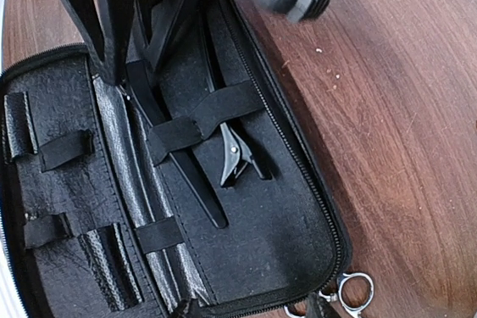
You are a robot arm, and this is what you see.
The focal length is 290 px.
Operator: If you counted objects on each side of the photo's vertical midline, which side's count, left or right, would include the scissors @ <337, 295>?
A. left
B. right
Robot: B. right
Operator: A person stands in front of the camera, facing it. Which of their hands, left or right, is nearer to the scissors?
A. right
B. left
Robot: B. left
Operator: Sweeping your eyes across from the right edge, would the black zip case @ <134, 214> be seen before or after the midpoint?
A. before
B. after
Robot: B. after
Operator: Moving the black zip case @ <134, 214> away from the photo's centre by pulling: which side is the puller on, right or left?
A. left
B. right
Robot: A. left
